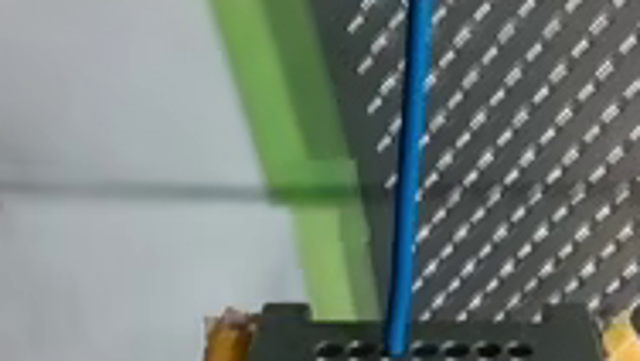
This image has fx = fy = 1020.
Is the point at column 359, row 233 more remote from the camera than the point at column 148, row 284?
(A) No
(B) Yes
A
dist the point at column 624, row 114 to the point at column 151, row 83?
(A) 8 centimetres
(B) 14 centimetres
(C) 24 centimetres
C
What depth does the camera see the point at column 110, row 219 at?
(A) 33 centimetres
(B) 59 centimetres
(C) 103 centimetres
B
For my depth test, please say which of the point at column 151, row 83 and the point at column 624, row 114 is the farther object.
(A) the point at column 151, row 83
(B) the point at column 624, row 114
A
need distance the point at column 257, row 260 to the point at column 359, row 233
(A) 11 centimetres
(B) 7 centimetres
B
How far does the point at column 257, row 260 lie from the point of view of this shot?
(A) 56 centimetres
(B) 32 centimetres
A
What is the depth value of the point at column 512, row 294?
(A) 50 centimetres
(B) 25 centimetres
(C) 192 centimetres
(D) 98 centimetres
A
Estimate, in the real 3D scene, the distance from the point at column 110, row 219 to the point at column 148, row 284.
(A) 4 centimetres
(B) 8 centimetres
A
